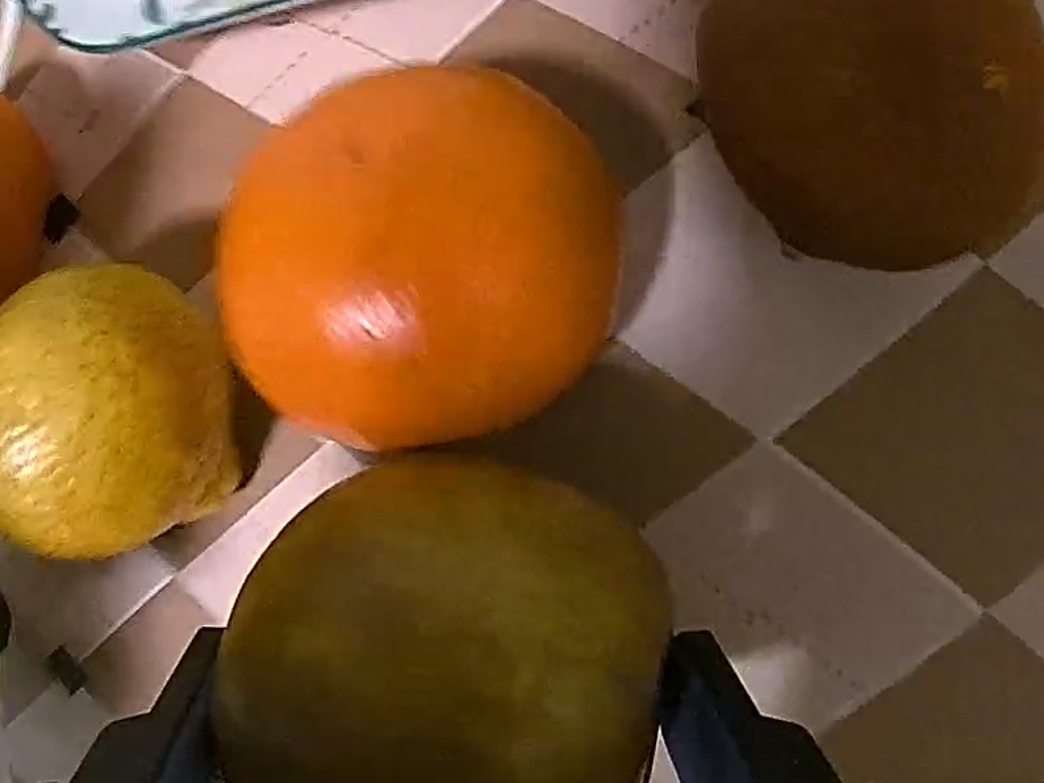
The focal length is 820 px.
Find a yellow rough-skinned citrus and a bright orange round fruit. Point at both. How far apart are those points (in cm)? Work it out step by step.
Yellow rough-skinned citrus: at (91, 408), depth: about 12.7 cm
Bright orange round fruit: at (418, 258), depth: about 10.2 cm
Difference across the image: about 5.9 cm
Depth difference = 12.7 - 10.2 = 2.5 cm
Distance = sqrt(difference across the image^2 + depth difference^2) = sqrt(5.9^2 + 2.5^2) = 6.4 cm
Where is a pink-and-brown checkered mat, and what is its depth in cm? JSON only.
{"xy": [852, 490], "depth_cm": 12.5}
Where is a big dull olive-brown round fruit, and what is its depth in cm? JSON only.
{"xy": [439, 686], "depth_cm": 8.2}
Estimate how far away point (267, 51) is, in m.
0.17
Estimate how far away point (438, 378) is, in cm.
10.6
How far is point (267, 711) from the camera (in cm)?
8.7
